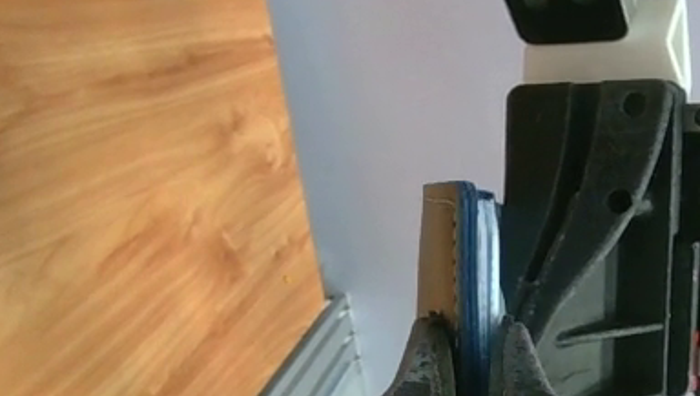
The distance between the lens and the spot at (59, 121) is 0.451 m.
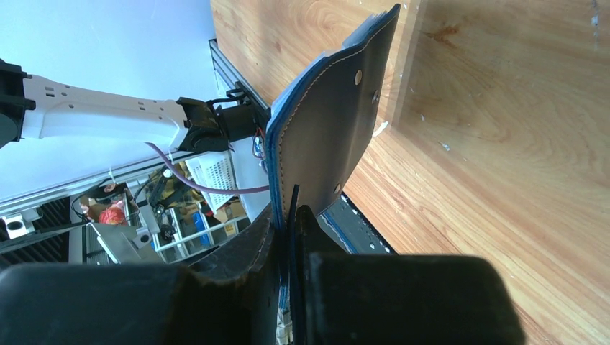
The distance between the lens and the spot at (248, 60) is 0.535 m.
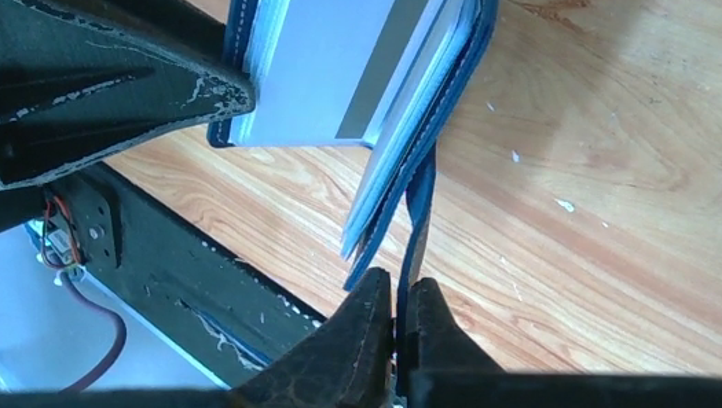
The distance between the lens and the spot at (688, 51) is 0.167 m.
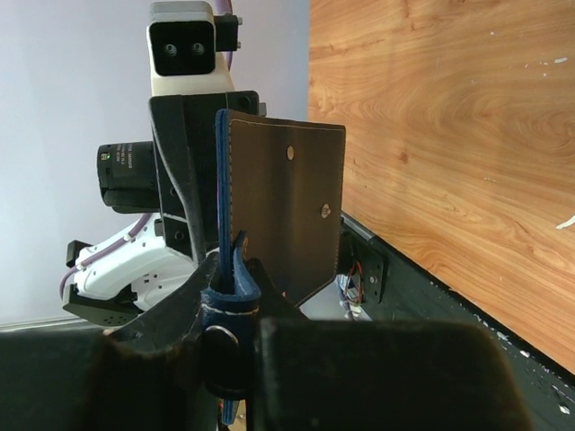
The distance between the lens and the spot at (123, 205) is 0.327 m.
